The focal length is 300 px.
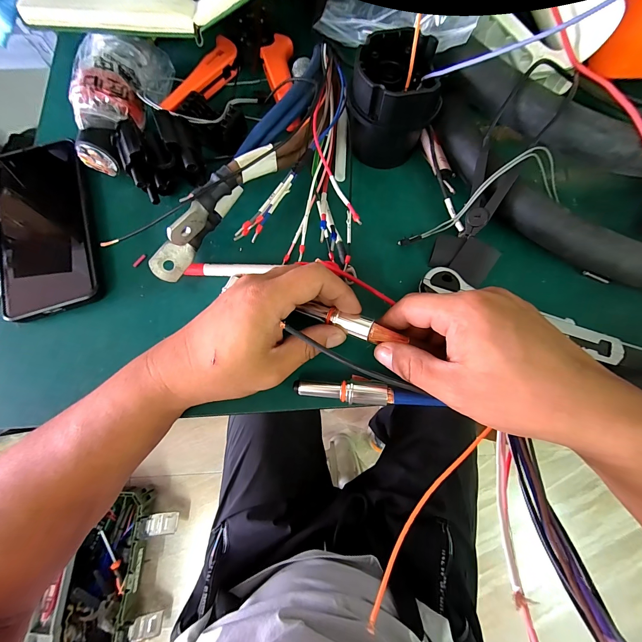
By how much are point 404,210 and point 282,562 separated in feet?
1.437

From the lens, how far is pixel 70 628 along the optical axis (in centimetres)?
80.4

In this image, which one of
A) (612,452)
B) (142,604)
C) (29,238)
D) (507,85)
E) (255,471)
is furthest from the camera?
(142,604)

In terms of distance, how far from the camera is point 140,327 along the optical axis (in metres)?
0.244

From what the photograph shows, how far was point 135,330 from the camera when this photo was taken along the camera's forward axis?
24.4cm

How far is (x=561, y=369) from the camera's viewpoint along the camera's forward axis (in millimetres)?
144

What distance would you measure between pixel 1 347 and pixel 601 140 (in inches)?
20.01

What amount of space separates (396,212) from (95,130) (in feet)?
0.877

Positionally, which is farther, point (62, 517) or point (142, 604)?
point (142, 604)

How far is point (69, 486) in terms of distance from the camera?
17.9cm

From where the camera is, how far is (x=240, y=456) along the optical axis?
1.502 feet

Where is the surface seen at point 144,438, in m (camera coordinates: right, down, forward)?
(-0.112, 0.075, 0.188)

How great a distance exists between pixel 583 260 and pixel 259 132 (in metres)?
0.287

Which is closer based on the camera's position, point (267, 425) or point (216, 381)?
point (216, 381)

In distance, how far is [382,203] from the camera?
278 millimetres

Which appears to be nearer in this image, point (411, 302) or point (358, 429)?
point (411, 302)

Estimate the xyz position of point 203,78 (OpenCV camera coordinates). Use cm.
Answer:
(-11.3, -23.3, 28.5)

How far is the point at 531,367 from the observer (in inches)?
5.65

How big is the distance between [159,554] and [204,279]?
1071 mm

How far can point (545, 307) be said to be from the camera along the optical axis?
258 mm

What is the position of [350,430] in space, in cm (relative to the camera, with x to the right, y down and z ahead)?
(10.0, 37.0, 99.9)

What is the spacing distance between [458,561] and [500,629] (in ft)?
2.827

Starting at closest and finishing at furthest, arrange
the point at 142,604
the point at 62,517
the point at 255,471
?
the point at 62,517 < the point at 255,471 < the point at 142,604
